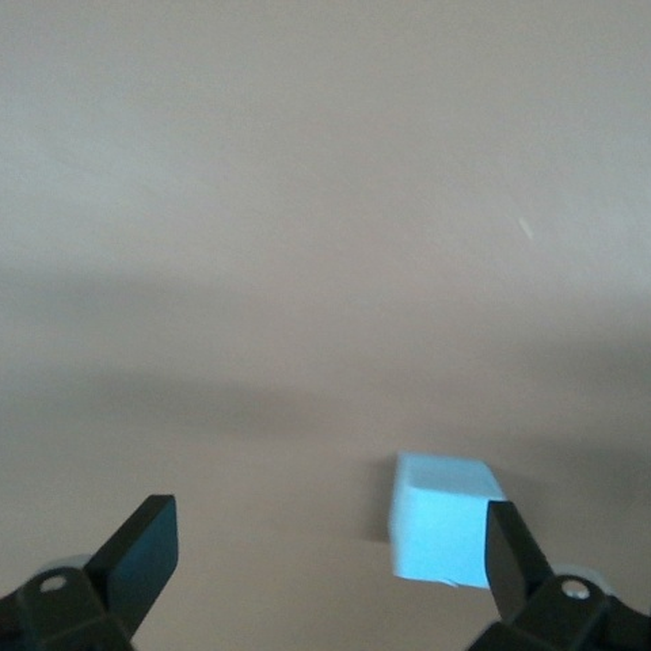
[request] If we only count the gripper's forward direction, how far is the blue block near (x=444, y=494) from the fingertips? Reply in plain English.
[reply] 0.14 m ahead.
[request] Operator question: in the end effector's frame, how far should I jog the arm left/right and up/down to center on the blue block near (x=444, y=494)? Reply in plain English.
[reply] It's 0.06 m right and 0.04 m down.
